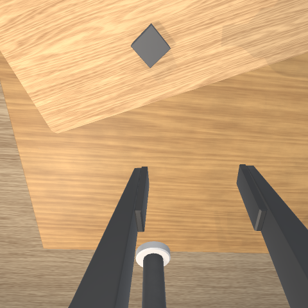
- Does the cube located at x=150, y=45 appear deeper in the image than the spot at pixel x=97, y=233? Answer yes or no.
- No.
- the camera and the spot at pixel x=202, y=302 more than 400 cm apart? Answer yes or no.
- No.
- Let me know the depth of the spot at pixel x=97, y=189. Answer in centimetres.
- Depth: 49.9 cm.
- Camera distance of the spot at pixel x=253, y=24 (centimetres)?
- The camera is 33.8 cm from the spot at pixel x=253, y=24.
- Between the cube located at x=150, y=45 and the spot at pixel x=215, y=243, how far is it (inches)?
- Straight line: 19.9 in.
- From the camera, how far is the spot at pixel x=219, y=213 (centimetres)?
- 54.6 cm from the camera.
